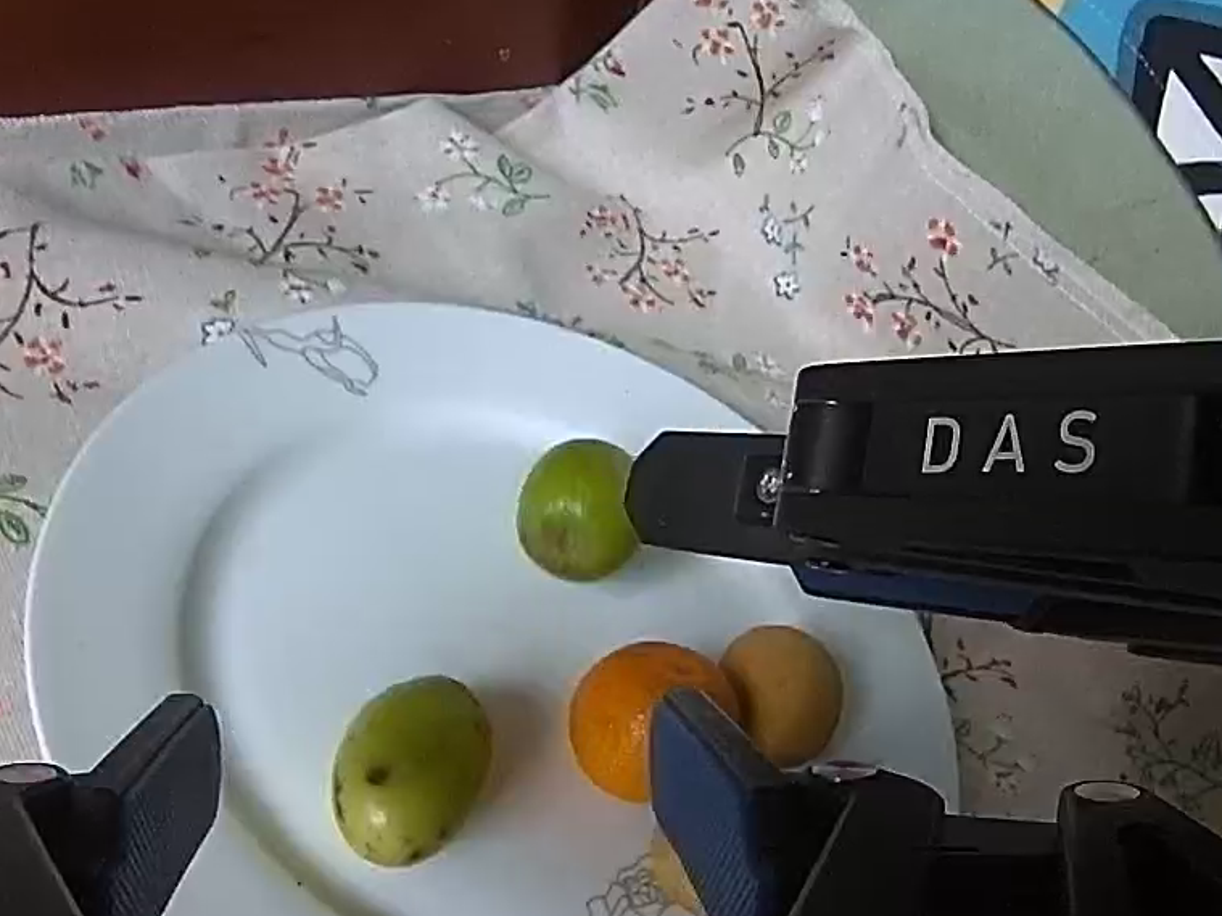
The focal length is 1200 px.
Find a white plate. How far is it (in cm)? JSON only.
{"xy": [290, 527], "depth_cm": 26.2}
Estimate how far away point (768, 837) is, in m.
0.101
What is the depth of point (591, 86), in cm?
39.9
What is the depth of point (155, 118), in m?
0.347
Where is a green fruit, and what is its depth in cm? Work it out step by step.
Location: (416, 752)
Edges: (365, 858), (454, 679)
Size in pixels = √((454 − 365)² + (858 − 679)²) = 200 px
Actual size ≈ 3.6 cm
Distance from the camera = focal length × actual size ÷ size in pixels = 1200 × 3.6 ÷ 200 = 21.6 cm
